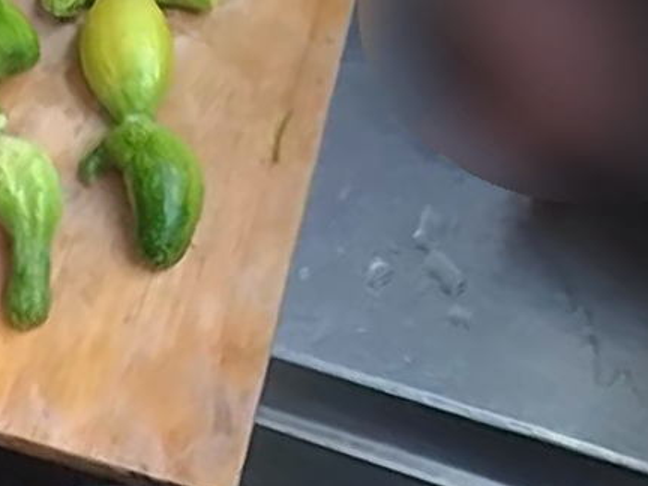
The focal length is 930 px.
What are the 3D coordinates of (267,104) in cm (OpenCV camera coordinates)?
(-2.9, -7.1, 47.4)

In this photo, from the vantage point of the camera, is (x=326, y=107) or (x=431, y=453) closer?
(x=431, y=453)

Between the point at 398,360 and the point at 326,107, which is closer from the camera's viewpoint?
the point at 398,360

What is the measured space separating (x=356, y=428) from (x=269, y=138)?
14.1 cm

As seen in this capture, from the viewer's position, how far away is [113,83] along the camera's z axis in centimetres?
43.1

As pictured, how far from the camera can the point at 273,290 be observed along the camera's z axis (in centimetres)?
41.5

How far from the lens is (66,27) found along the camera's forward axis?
49.2 cm

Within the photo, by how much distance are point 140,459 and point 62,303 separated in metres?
0.077

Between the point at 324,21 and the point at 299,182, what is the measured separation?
10.9 cm

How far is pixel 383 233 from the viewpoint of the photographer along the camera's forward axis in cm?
46.0

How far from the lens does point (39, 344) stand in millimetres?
383

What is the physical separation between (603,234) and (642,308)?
0.128 ft

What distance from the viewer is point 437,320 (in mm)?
444

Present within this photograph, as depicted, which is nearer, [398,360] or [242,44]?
[398,360]

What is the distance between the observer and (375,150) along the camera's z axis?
497 millimetres

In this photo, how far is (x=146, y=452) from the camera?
0.368m

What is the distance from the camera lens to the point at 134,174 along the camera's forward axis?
40.4 centimetres

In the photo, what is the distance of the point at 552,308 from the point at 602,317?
2.1 centimetres

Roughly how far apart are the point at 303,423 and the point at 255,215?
0.310ft

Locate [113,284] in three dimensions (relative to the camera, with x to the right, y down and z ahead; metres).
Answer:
(-0.093, 0.018, 0.405)

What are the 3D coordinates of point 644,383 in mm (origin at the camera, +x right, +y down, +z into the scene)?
(133, 57, 438)
